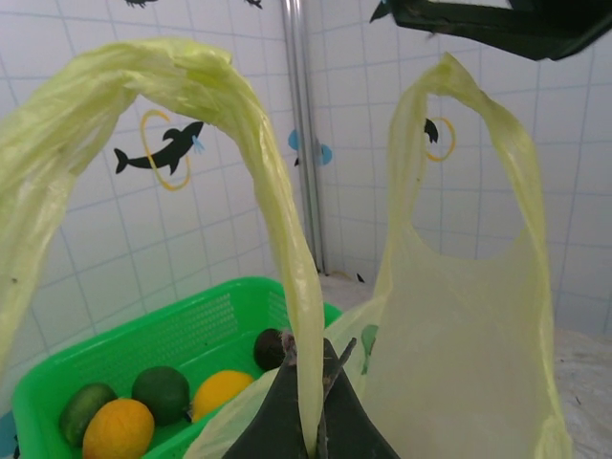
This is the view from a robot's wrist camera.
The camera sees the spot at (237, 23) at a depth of 0.68m.
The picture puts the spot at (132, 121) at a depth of 0.55m.
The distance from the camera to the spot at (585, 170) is 0.58m.
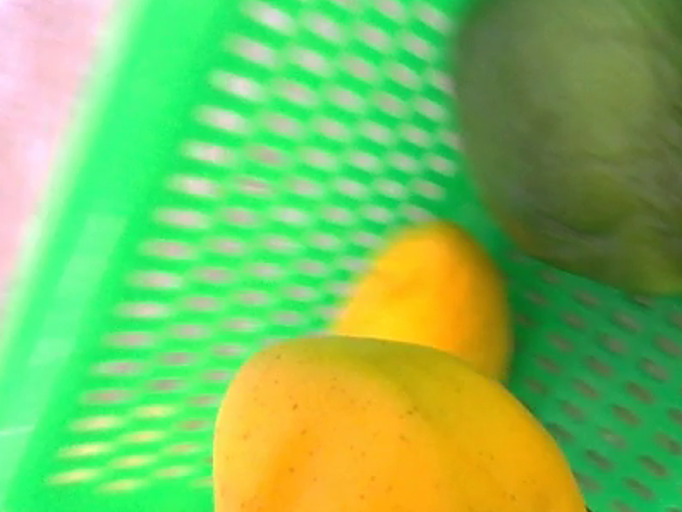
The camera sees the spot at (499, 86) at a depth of 0.13m.
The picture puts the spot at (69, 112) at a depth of 0.32m.
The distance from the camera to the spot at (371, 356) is 0.08m.
